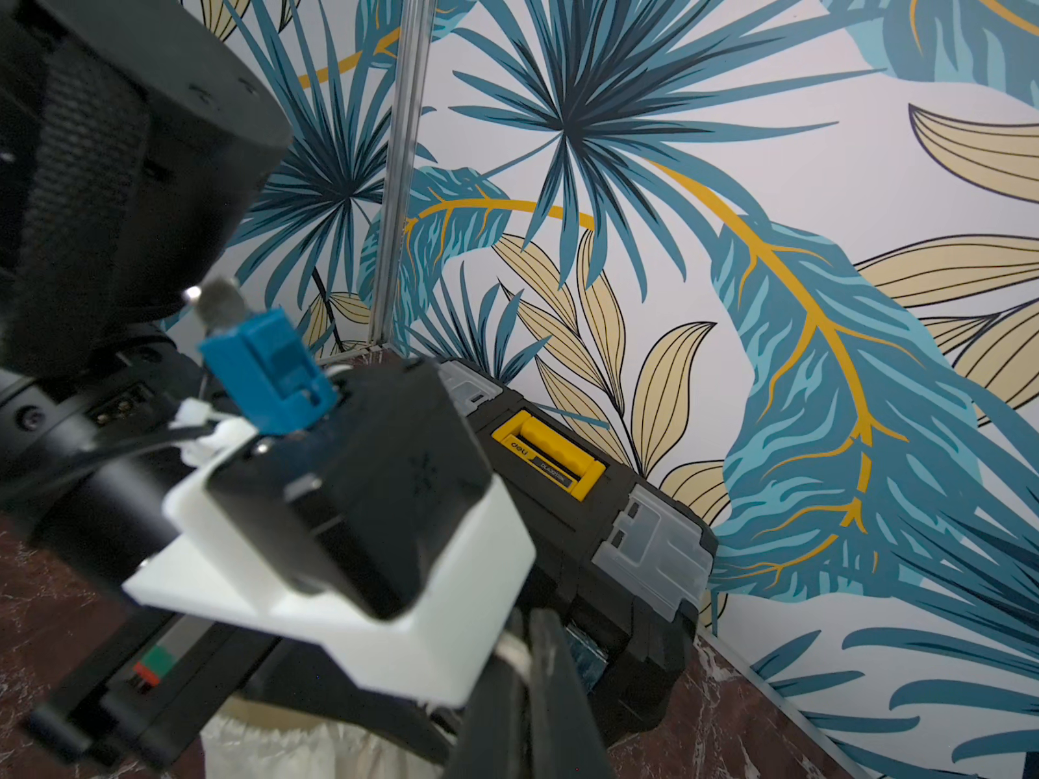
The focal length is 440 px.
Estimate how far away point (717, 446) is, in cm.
55.6
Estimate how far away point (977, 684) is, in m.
0.45
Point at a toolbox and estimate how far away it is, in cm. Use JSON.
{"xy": [623, 544], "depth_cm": 42.4}
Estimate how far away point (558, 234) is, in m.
0.62
